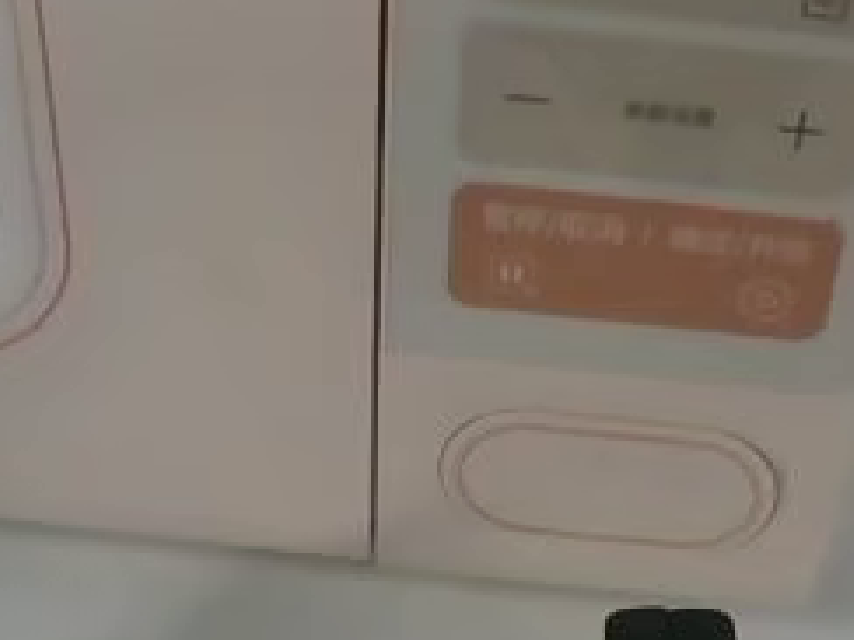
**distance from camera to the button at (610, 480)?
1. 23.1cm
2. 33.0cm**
1.

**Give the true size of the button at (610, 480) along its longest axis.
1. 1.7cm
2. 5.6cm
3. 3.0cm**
2.

